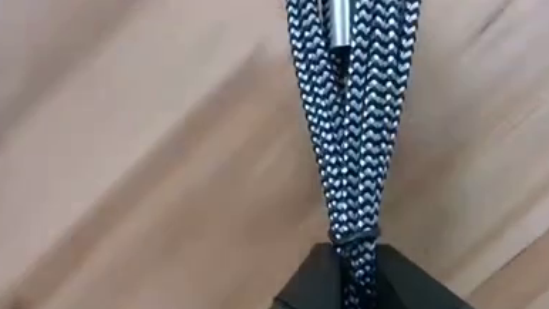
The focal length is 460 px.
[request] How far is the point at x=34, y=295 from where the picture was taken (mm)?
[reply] around 149 mm
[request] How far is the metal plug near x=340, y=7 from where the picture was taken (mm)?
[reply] around 102 mm
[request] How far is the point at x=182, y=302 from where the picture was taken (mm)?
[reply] around 139 mm
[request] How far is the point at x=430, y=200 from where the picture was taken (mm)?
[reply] around 124 mm
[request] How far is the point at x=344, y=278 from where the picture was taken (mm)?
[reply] around 89 mm
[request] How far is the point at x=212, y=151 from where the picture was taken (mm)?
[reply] around 137 mm
